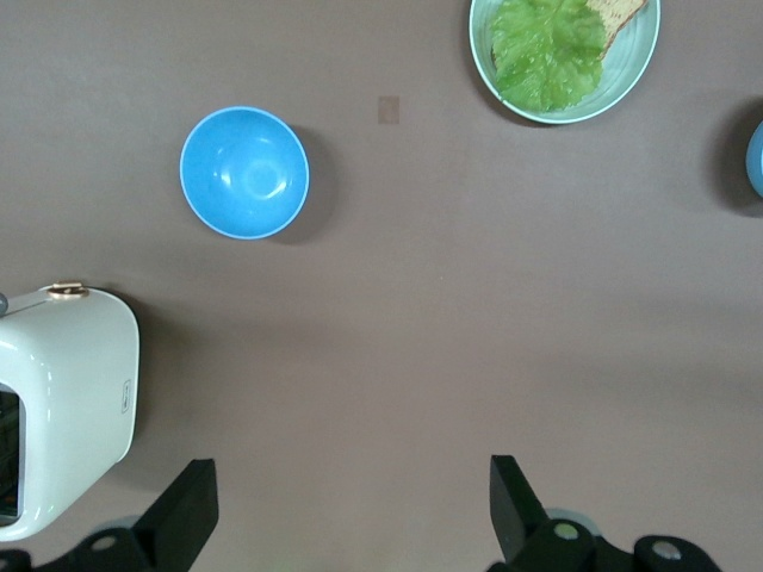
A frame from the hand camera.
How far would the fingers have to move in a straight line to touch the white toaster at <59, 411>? 40.7 centimeters
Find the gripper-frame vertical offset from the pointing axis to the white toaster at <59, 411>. down 7.6 centimeters
